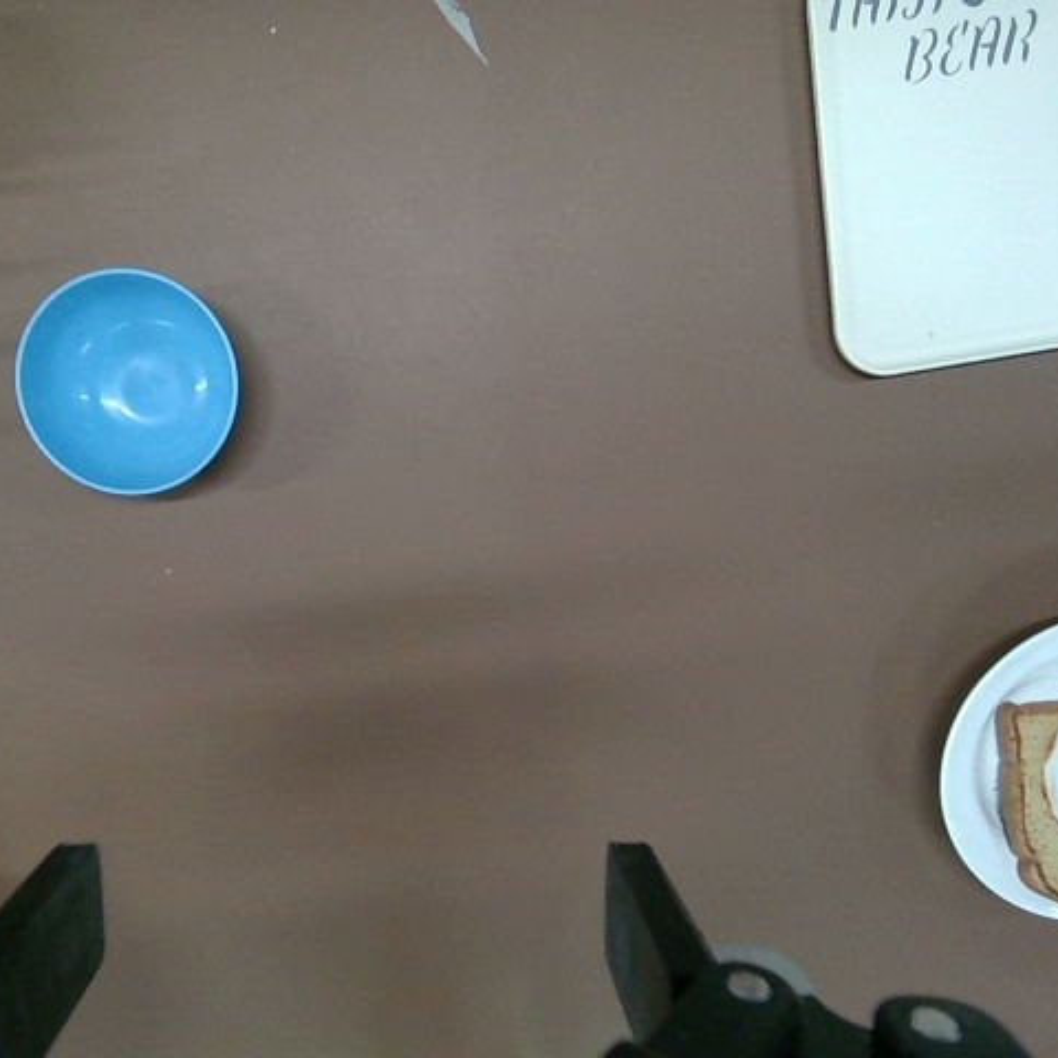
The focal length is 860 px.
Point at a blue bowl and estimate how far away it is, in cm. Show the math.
Pixel: (126, 364)
Endpoints: (126, 270), (126, 494)
Apparent size = 494 - 270 = 224 px
Physical size ~ 13.8 cm
Depth = focal length * physical size / apparent size = 860 * 13.8 / 224 = 53.0 cm
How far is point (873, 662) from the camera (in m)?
0.590
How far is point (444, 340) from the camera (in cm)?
55.7
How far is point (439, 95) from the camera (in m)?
0.535
